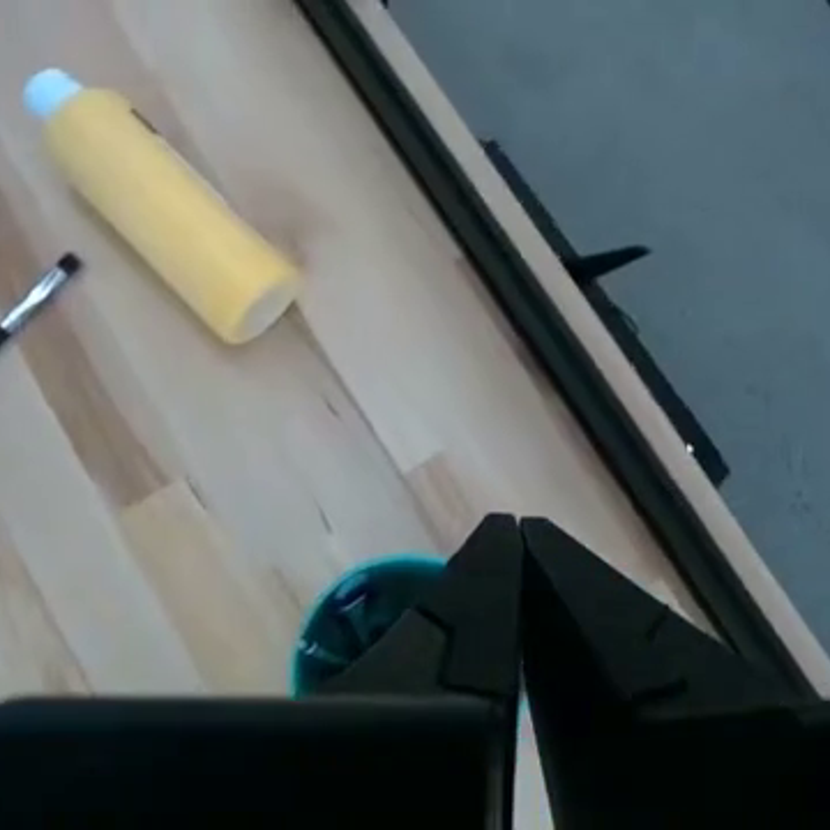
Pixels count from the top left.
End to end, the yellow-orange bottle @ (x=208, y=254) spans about 16.8 centimeters.
